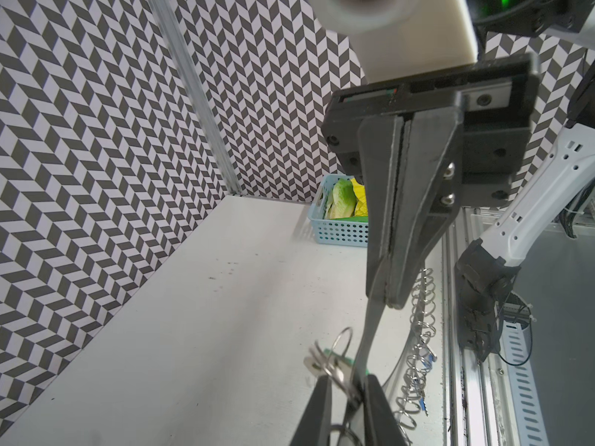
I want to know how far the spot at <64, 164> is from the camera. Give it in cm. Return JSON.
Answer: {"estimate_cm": 52.0}
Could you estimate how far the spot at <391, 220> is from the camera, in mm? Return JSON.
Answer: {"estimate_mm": 105}
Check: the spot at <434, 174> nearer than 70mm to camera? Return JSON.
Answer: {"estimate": false}
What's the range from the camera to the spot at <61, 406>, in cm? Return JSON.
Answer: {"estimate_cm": 48.6}
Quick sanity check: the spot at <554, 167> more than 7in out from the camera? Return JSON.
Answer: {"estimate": true}
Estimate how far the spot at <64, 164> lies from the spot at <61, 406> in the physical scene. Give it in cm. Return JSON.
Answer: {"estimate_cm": 39.3}
